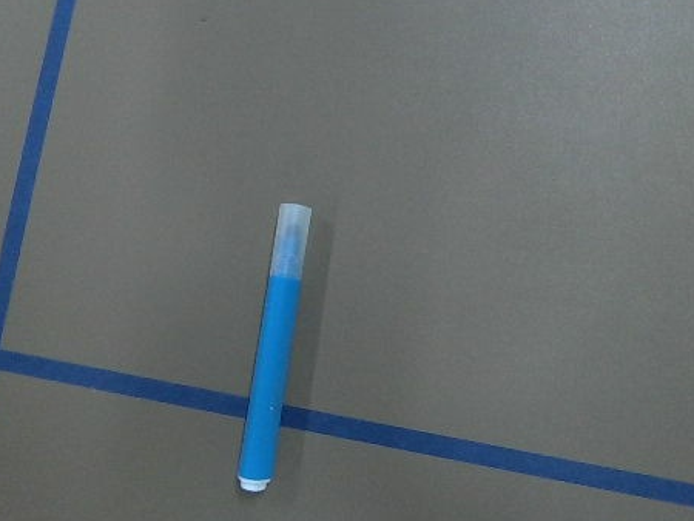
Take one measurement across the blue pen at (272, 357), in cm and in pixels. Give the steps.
Real size ≈ 13.3 cm
Endpoints: (253, 490), (295, 203)
Apparent size = √((295 − 253)² + (490 − 203)²) = 290 px
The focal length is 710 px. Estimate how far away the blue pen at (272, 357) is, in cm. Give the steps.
Depth = focal length × real size ÷ apparent size = 710 × 13.3 ÷ 290 = 32.6 cm
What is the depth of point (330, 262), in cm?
34.6
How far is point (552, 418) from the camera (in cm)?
33.0
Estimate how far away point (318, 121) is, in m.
0.356
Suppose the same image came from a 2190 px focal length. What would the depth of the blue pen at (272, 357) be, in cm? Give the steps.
Depth = focal length × real size ÷ apparent size = 2190 × 13.3 ÷ 290 = 100.4 cm
